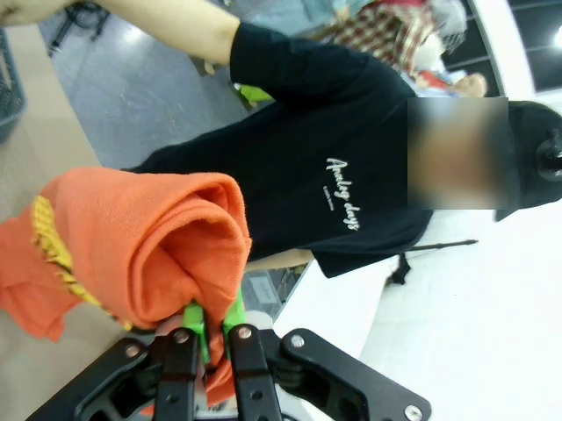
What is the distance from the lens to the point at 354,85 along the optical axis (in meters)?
0.40

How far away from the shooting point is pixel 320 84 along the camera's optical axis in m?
0.40

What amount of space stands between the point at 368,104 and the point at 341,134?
0.190 ft

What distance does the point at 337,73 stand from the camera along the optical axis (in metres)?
0.39

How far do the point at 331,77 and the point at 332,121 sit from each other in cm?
6.1

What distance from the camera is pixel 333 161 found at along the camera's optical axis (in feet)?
1.44

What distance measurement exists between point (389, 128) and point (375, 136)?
0.080ft

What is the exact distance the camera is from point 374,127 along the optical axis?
0.42 meters

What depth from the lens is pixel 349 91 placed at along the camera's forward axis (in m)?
0.40

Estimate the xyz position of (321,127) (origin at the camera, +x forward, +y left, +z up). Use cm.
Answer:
(42.6, -6.2, 12.8)

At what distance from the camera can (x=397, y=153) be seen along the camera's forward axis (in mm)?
428

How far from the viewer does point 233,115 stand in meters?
1.79

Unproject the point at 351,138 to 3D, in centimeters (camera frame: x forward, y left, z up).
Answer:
(42.5, -10.4, 11.4)
